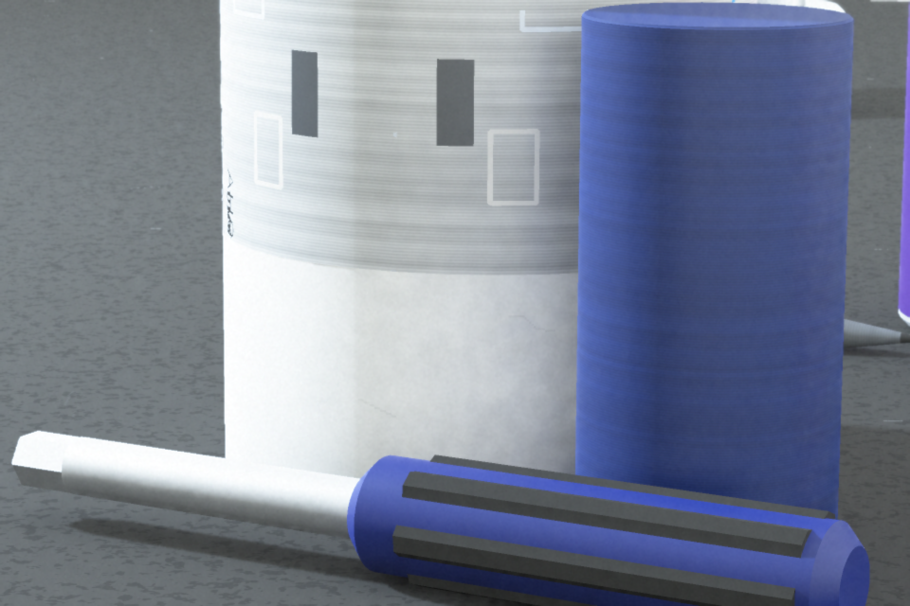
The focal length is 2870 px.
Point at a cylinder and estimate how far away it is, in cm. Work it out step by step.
Position in the image: (714, 248)
Edges: (579, 254), (845, 262)
Apparent span = sqrt((845 - 579)**2 + (262 - 254)**2) = 266 px
True span ~ 3.8 cm
Depth = focal length * true span / apparent span = 2870 * 3.8 / 266 = 41.0 cm
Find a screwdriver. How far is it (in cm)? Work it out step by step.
Position in the image: (494, 525)
Edges: (431, 587), (450, 457)
Apparent span = sqrt((450 - 431)**2 + (587 - 457)**2) = 131 px
True span ~ 1.9 cm
Depth = focal length * true span / apparent span = 2870 * 1.9 / 131 = 41.6 cm
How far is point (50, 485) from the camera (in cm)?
44.4
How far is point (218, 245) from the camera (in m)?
0.691
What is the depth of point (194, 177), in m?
0.798
